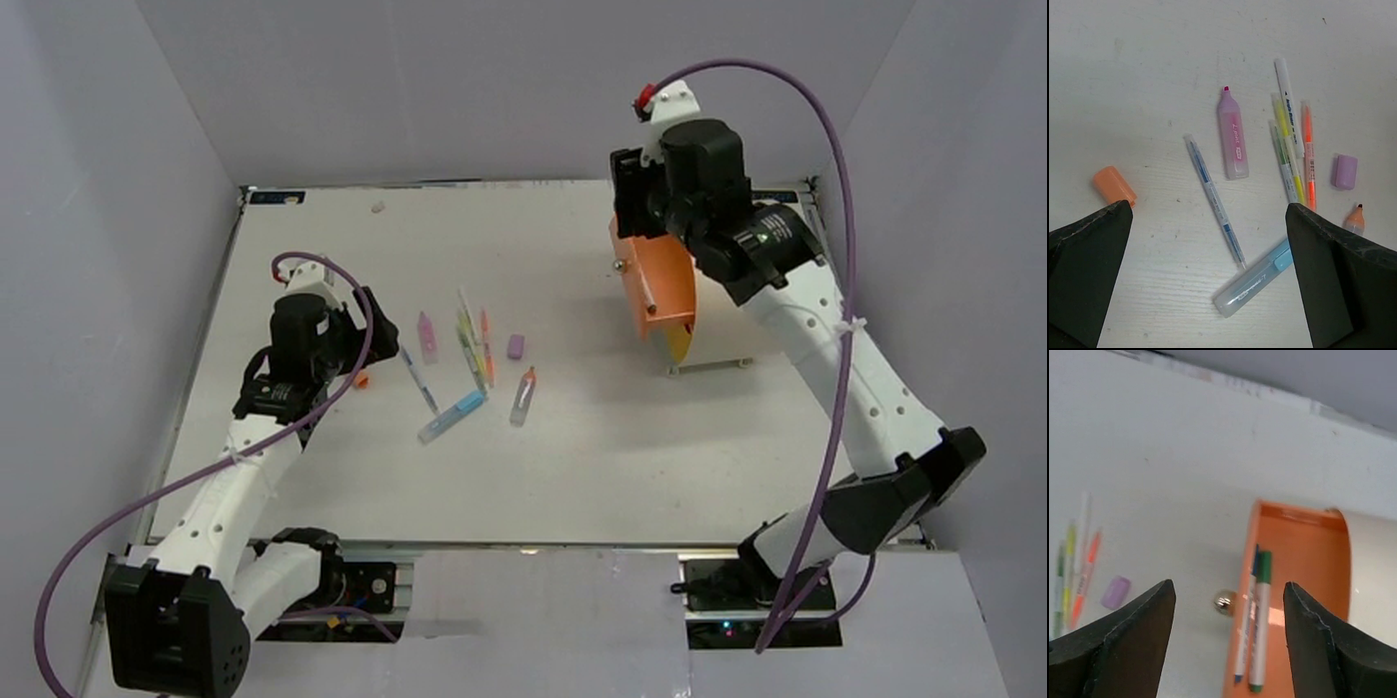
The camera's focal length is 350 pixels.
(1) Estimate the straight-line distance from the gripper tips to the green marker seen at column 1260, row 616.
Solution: 16.0 centimeters
